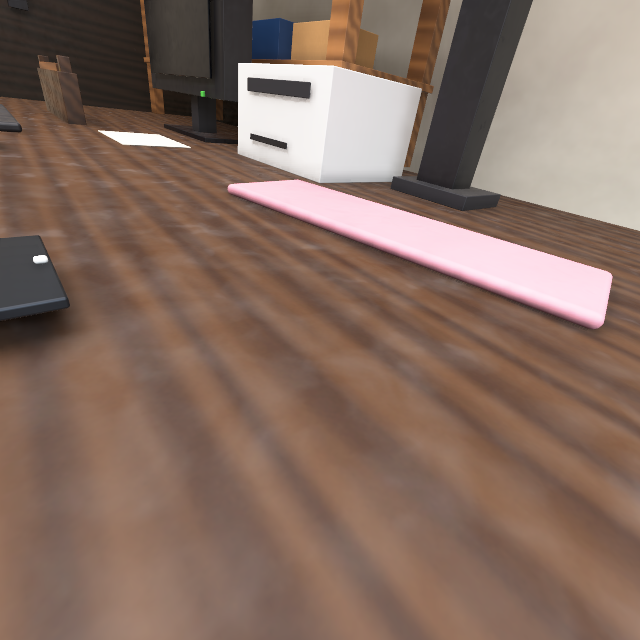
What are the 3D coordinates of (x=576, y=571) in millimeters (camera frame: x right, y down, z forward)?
(103, 101, 139)

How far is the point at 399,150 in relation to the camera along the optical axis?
2.987 feet

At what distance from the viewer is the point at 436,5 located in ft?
3.490

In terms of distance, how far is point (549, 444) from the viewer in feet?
0.642

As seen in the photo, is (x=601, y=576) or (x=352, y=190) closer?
(x=601, y=576)

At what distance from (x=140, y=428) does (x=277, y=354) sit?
92 millimetres

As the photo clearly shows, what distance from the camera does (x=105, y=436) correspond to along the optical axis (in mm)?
163

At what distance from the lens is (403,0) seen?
1.579m

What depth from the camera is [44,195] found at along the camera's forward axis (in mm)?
459

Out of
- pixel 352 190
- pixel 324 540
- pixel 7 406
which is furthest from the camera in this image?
pixel 352 190

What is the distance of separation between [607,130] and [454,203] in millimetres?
902

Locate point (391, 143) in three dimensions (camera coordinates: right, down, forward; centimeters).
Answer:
(18.2, -44.9, 88.0)

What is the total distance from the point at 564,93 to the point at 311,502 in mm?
1650

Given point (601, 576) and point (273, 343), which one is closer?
point (601, 576)

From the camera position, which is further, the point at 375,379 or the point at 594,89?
the point at 594,89

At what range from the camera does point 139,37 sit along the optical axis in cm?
212.0

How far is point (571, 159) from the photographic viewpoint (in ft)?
4.146

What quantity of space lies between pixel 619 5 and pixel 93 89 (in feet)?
8.385

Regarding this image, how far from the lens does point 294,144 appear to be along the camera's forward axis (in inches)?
32.43

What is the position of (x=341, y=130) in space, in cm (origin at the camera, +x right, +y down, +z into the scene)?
(4.7, -41.8, 76.3)

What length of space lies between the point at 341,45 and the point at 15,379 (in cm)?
108.7

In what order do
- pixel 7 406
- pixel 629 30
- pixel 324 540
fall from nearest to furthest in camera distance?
pixel 324 540 < pixel 7 406 < pixel 629 30

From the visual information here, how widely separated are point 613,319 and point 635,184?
118.4 cm
